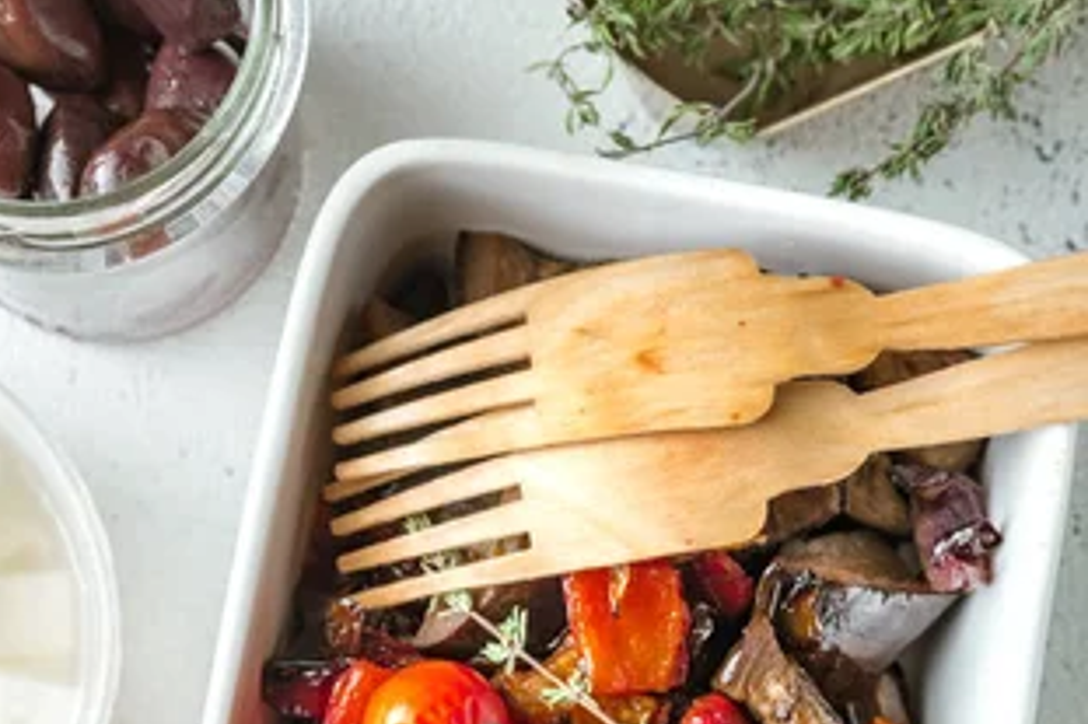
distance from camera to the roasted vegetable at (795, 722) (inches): 23
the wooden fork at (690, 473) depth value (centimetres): 58
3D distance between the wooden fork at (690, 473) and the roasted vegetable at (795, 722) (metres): 0.05
